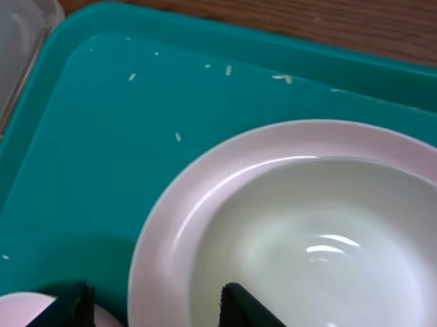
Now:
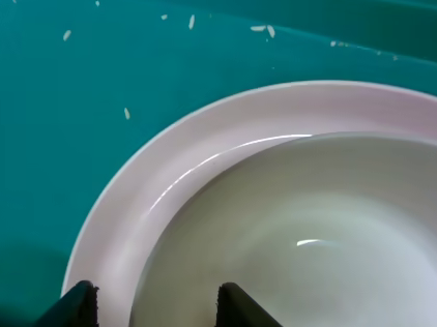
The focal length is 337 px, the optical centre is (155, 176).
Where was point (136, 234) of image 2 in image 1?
[184, 226]
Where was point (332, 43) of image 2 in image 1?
[333, 90]
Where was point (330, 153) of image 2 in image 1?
[326, 171]
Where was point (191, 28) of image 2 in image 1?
[228, 75]
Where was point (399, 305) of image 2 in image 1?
[375, 282]
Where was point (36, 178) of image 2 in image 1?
[106, 184]
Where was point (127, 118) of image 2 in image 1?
[178, 140]
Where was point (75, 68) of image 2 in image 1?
[137, 103]
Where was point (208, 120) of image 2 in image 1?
[239, 146]
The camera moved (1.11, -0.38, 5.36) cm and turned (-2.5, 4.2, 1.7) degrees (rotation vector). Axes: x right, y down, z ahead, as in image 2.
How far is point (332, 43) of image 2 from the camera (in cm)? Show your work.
In image 1: (333, 90)
Lens distortion: small
With the camera's turn undone = (333, 90) rotated by (2.5, -4.2, -1.7) degrees = (302, 73)
Disparity in x = 302 − 332 = -30 px
Pixels from centre = 302 − 155 = 147 px
Depth = (focal length × move right − pixels from centre × move ahead) ÷ disparity = (337 × 1.11 − 147 × 5.36) ÷ (-30) = (374.07 − 787.92) ÷ (-30) = -413.85 ÷ (-30) = 13.8 cm
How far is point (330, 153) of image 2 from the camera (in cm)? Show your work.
In image 1: (326, 171)
Lens distortion: small
With the camera's turn undone = (326, 171) rotated by (2.5, -4.2, -1.7) degrees = (296, 152)
Disparity in x = 296 − 330 = -34 px
Pixels from centre = 296 − 155 = 141 px
Depth = (focal length × move right − pixels from centre × move ahead) ÷ disparity = (337 × 1.11 − 141 × 5.36) ÷ (-34) = (374.07 − 755.76) ÷ (-34) = -381.69 ÷ (-34) = 11.2 cm
